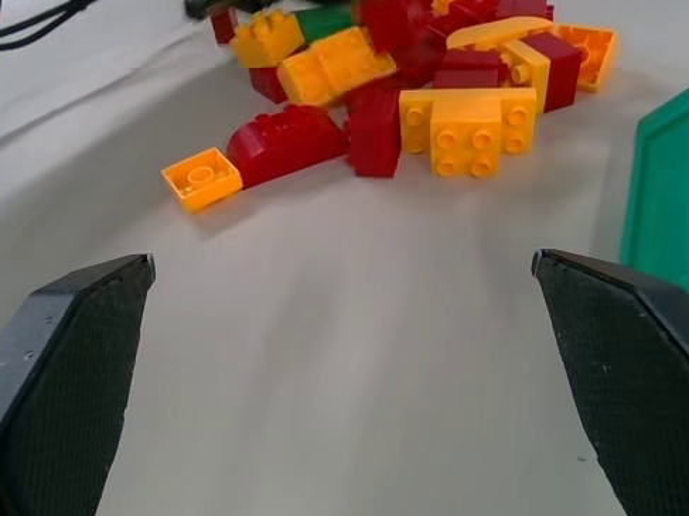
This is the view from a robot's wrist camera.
Q1. How much is the distance from the green block seen at (324, 21) to point (425, 204)? (Unit: centimeters) Roughly is fine. Tell me briefly.
A1. Point (425, 204) lies at a distance from the green block seen at (324, 21) of about 15 cm.

Q2. How much is the distance from point (68, 314) to point (334, 241)? (Unit: centimeters) Roughly is fine. Tell me briefly.
A2. Point (334, 241) lies at a distance from point (68, 314) of about 18 cm.

Q3. How much is the distance from point (265, 208) to point (377, 191)? (Unit: centimeters) Roughly is fine. Tell me briefly.
A3. Point (377, 191) lies at a distance from point (265, 208) of about 5 cm.

